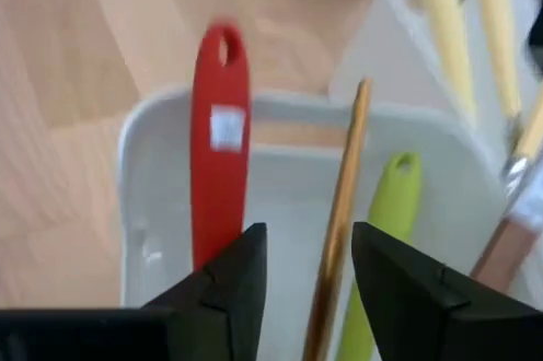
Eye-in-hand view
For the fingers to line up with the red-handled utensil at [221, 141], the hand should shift 2.6 cm left.
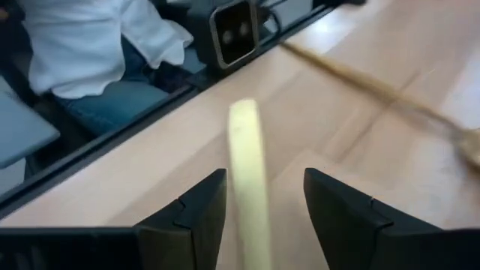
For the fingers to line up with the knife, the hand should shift 0.6 cm left.
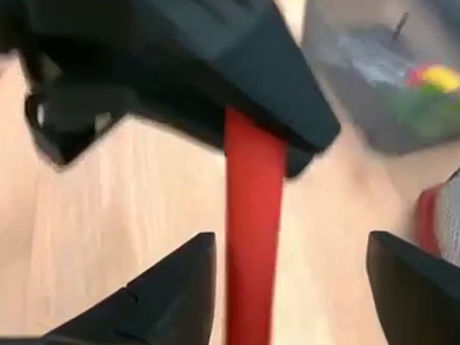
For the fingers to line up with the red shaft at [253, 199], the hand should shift 0.9 cm left.
